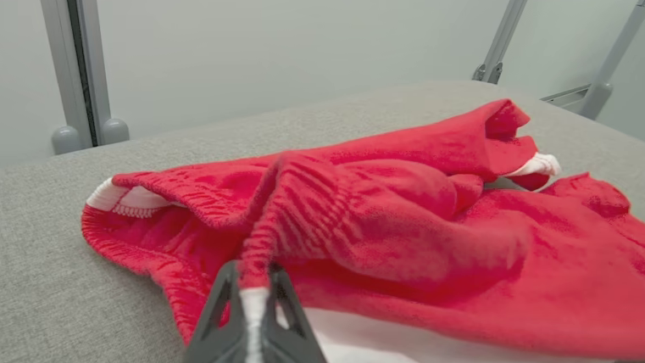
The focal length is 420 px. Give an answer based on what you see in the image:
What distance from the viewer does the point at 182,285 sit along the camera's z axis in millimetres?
157

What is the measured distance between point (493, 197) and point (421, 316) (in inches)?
4.96

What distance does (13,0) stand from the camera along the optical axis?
1.513 feet

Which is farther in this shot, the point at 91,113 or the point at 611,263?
the point at 91,113

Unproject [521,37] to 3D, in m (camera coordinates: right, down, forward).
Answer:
(0.507, -0.363, 1.200)

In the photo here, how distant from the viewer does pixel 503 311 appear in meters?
0.19

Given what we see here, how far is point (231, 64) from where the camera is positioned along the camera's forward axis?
2.281 ft

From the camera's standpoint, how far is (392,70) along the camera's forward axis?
0.95m

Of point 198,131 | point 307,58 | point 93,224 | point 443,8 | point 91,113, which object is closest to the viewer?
point 93,224

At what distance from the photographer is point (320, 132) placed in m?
0.39

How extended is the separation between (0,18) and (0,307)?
453 millimetres

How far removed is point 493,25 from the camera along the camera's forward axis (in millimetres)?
1103

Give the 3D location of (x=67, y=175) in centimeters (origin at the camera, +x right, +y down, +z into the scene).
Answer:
(-17.2, -0.6, 26.3)

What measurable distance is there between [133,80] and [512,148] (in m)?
0.52

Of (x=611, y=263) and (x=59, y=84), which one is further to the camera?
(x=59, y=84)

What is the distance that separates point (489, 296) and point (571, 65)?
1475 millimetres

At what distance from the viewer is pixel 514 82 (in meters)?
1.29

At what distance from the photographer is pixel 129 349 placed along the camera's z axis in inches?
6.09

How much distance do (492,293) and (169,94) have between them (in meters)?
0.58

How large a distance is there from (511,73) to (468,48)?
0.24 meters

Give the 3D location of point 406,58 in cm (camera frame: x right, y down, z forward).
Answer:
(17.5, -25.6, 96.5)

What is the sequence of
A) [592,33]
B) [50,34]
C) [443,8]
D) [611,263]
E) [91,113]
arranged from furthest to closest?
[592,33], [443,8], [91,113], [50,34], [611,263]

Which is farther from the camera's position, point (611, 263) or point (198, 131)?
point (198, 131)
